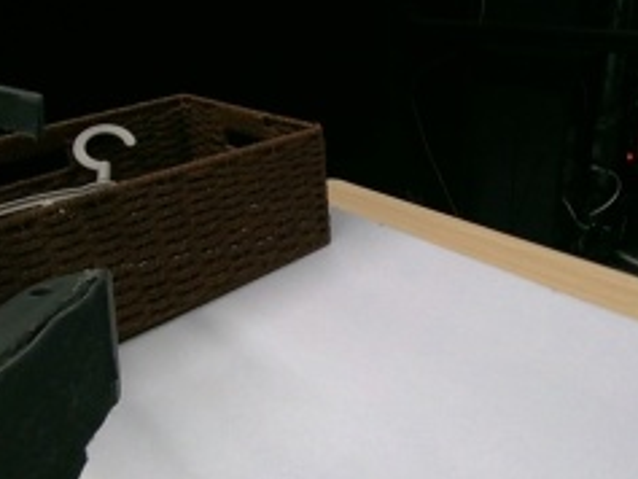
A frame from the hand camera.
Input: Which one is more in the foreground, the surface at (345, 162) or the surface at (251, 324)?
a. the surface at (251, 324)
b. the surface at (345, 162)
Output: a
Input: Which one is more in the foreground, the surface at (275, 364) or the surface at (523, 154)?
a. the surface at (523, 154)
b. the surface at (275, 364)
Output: b
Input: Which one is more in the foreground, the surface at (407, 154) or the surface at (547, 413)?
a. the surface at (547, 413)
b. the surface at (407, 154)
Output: a
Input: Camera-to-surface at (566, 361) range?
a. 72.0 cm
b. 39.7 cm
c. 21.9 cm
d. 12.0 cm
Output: b
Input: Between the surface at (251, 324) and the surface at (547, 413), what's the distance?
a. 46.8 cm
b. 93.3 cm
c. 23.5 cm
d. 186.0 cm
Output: c
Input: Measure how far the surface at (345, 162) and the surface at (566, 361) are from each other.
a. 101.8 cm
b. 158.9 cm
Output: a
